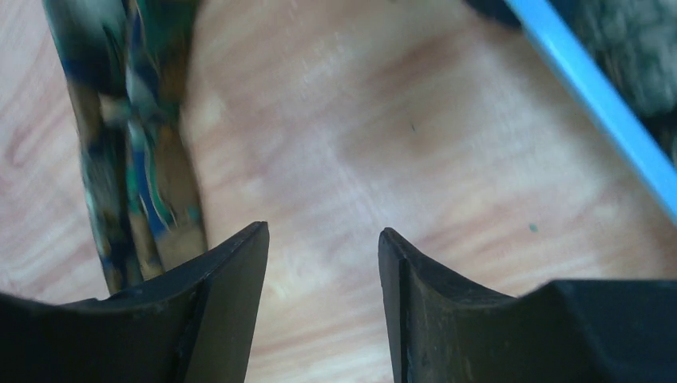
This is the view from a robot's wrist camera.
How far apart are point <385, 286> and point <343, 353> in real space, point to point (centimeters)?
15.5 cm.

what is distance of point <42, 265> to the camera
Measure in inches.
12.7 in.

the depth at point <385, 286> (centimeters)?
12.2 cm.

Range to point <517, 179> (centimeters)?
17.0 cm.

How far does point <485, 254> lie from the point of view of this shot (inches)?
7.5 in.

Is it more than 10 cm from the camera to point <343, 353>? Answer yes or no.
Yes.

